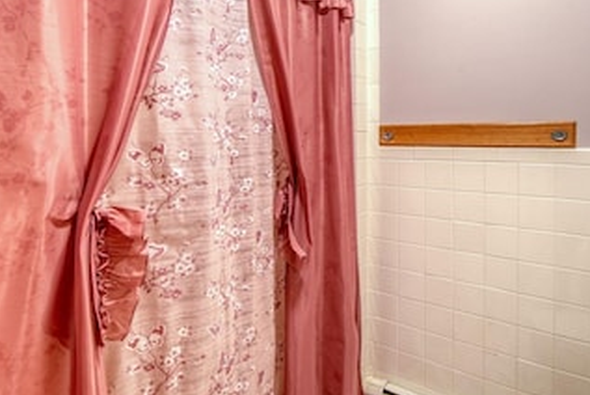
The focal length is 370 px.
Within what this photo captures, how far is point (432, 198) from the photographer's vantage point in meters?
1.31

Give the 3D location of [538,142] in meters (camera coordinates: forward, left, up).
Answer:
(1.05, -0.76, 0.18)

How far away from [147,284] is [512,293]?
1063mm

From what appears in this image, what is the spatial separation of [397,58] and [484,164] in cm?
50

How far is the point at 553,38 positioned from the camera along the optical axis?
3.17 ft

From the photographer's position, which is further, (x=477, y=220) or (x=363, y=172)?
(x=363, y=172)

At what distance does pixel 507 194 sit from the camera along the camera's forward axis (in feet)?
3.74

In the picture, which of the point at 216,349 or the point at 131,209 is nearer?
the point at 131,209

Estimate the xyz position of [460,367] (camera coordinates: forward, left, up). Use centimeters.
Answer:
(134, -60, -57)

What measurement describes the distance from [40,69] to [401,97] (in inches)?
42.3

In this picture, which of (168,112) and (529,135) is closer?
(168,112)

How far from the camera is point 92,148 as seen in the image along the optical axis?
0.76 meters

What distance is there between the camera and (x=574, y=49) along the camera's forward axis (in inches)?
37.0

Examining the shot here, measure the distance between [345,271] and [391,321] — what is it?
14.3 inches

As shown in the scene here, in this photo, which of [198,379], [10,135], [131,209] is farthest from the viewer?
[198,379]

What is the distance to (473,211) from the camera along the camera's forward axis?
1.22 m

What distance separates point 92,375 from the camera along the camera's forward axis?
0.75 m

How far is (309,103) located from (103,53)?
1.95ft

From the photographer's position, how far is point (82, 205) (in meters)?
0.74

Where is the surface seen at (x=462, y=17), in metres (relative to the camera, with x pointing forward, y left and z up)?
(1.12, -0.58, 0.62)

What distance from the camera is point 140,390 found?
91 centimetres

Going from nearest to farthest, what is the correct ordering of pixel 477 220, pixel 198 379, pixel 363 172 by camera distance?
pixel 198 379 → pixel 477 220 → pixel 363 172

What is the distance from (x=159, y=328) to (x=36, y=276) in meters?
0.28
